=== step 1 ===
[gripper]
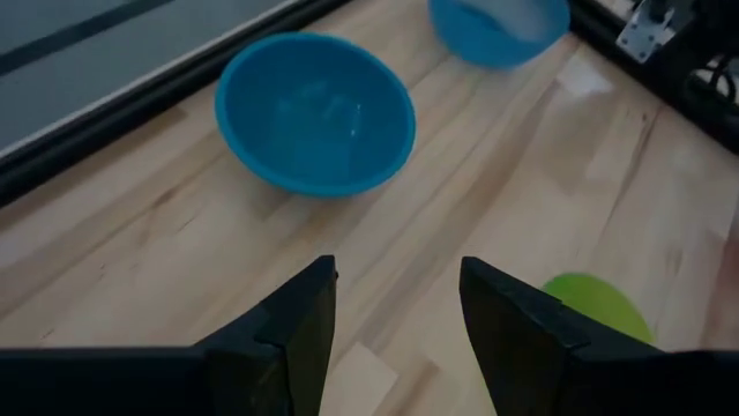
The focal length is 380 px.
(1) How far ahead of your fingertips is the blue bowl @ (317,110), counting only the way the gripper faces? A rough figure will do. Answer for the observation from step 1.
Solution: 26 centimeters ahead.
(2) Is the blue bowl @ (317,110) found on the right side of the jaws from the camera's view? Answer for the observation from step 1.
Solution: no
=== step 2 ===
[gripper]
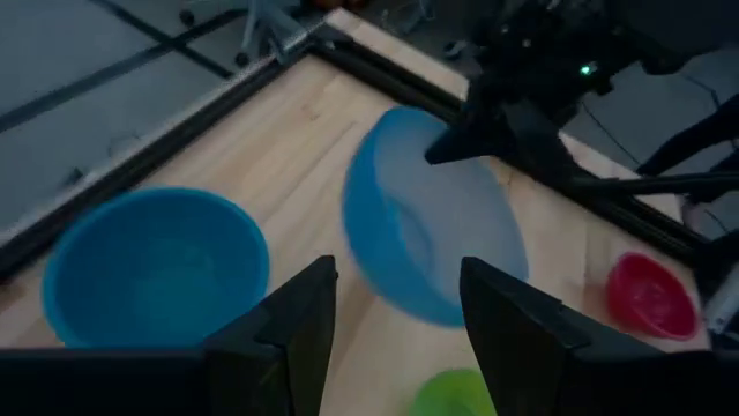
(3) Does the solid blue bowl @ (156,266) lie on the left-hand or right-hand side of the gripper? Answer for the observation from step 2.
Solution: The solid blue bowl @ (156,266)? left.
